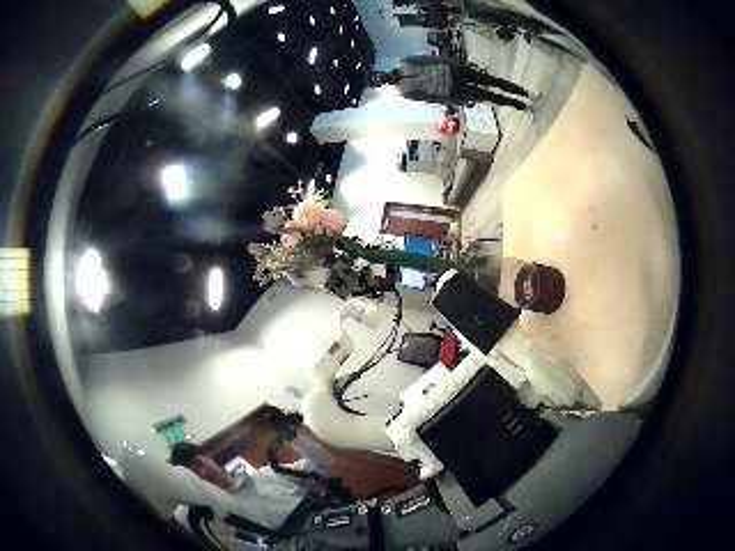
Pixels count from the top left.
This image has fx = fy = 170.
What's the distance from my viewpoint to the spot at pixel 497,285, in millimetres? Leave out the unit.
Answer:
303
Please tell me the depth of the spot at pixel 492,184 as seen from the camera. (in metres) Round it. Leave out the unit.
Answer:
1.98
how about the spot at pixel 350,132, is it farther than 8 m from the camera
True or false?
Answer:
false
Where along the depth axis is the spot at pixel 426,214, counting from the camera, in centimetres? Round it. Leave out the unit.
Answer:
405
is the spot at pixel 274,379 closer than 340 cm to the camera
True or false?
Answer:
true
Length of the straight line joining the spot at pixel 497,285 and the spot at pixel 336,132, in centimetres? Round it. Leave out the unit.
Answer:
516
